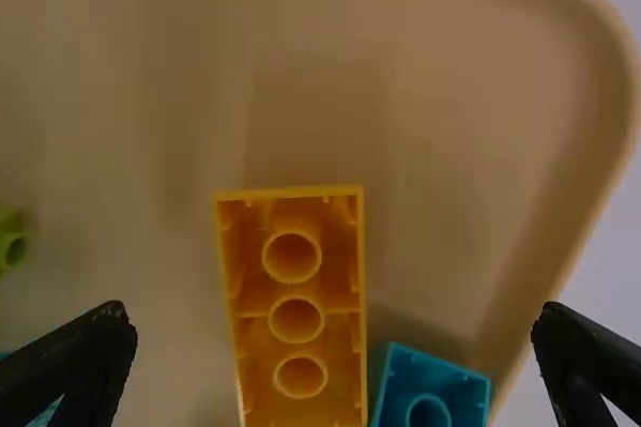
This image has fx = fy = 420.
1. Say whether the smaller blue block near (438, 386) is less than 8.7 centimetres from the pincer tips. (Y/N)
Y
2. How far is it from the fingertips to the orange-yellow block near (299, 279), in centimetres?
1.3
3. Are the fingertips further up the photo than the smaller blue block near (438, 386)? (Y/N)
Y
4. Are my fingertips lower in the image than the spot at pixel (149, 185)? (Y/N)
Y
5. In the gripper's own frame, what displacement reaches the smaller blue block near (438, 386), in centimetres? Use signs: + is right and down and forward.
(3.0, 3.3, 0.9)
